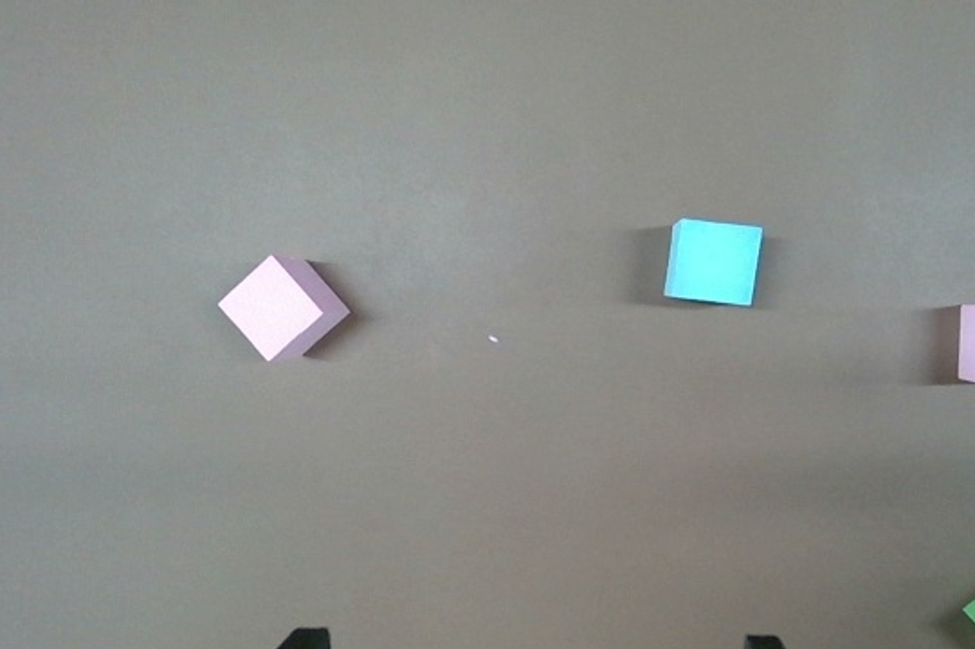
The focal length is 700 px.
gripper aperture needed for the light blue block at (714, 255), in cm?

approximately 6.4 centimeters

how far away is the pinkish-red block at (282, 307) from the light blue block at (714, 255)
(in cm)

approximately 33.6 centimeters

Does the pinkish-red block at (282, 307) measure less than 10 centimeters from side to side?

yes

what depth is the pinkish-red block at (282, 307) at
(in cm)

approximately 54.1 centimeters

